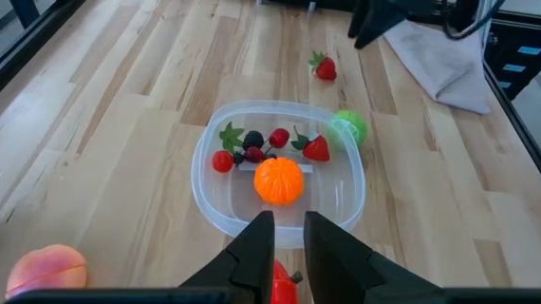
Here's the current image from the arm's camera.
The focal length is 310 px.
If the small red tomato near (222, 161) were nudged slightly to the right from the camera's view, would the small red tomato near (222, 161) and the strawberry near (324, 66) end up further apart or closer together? Closer together
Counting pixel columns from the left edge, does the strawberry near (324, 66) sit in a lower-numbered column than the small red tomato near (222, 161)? No
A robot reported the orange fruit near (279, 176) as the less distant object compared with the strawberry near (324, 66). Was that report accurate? Yes
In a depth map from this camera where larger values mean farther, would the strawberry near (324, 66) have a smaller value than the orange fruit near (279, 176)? No
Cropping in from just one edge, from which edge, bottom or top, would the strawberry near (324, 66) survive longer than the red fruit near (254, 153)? Bottom
